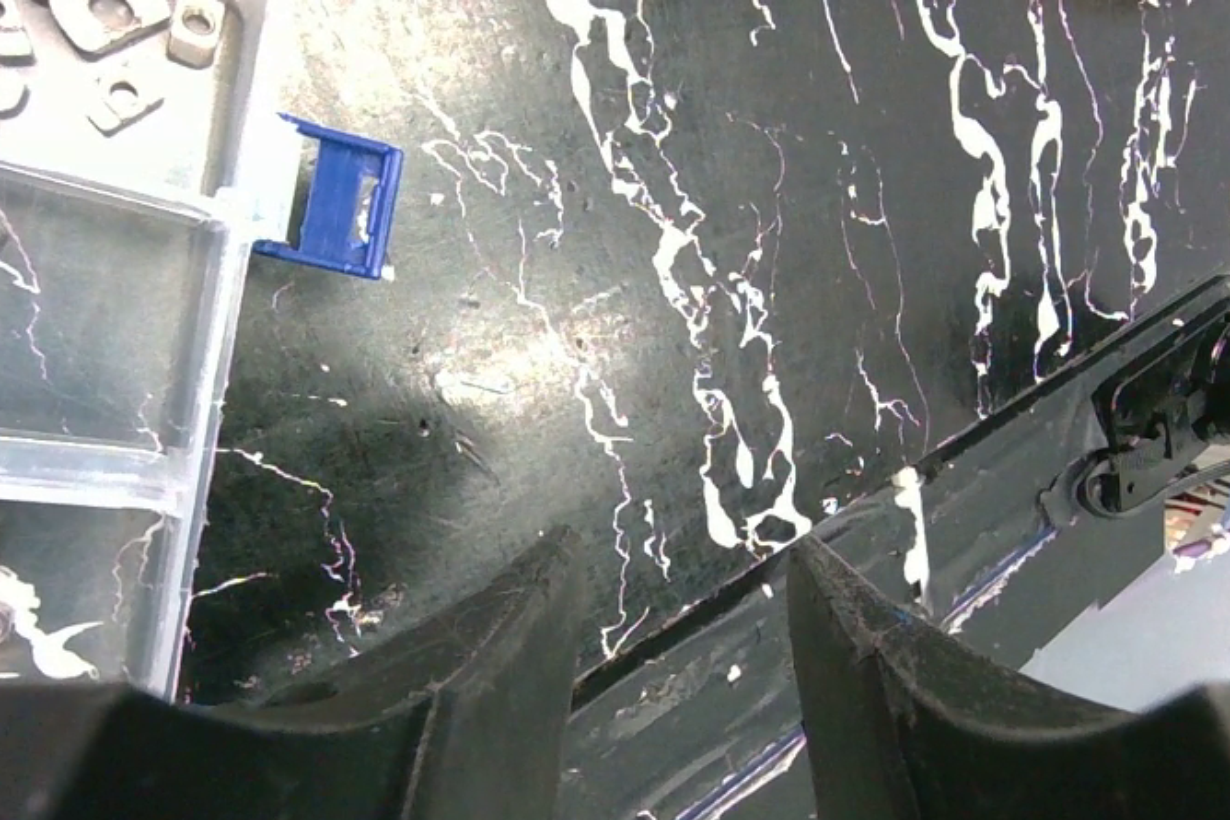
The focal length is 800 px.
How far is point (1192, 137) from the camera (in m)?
0.373
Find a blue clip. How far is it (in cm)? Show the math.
Position in the image: (359, 161)
Opposite edges: (317, 265), (345, 134)
Apparent span = sqrt((345 - 317)^2 + (265 - 134)^2) = 134 px
Actual span: about 2.6 cm
Distance = focal length * actual span / apparent span = 800 * 2.6 / 134 = 15.5 cm
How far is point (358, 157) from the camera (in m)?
0.154
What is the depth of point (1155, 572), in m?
0.429
